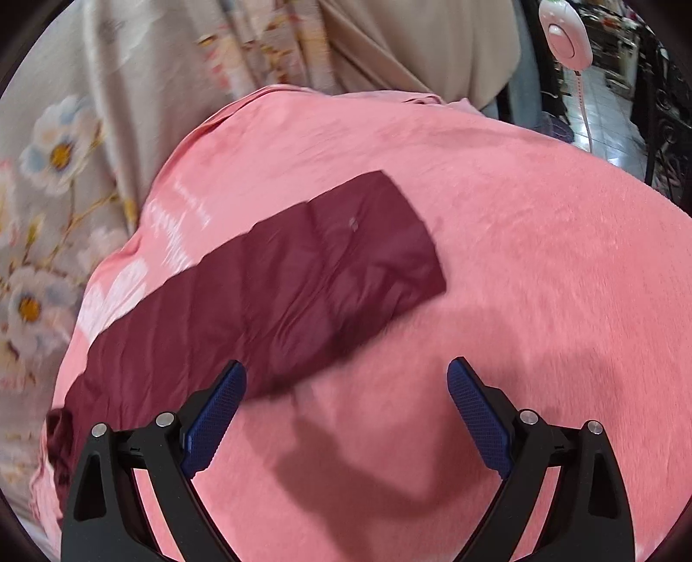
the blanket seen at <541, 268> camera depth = 9.7 cm
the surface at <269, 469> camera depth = 10.2 cm
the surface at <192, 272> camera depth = 20.2 cm
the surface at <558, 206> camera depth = 10.5 cm
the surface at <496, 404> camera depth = 7.0 cm
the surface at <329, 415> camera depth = 10.5 cm
